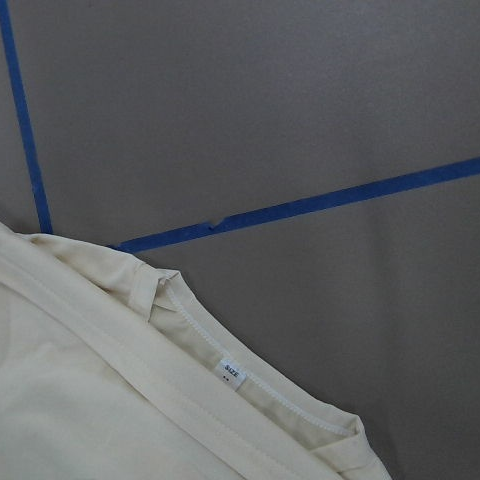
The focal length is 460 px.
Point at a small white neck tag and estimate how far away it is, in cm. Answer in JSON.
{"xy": [228, 370], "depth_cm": 31.6}
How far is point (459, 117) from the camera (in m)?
0.284
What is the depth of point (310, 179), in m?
0.299
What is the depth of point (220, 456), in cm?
31.3
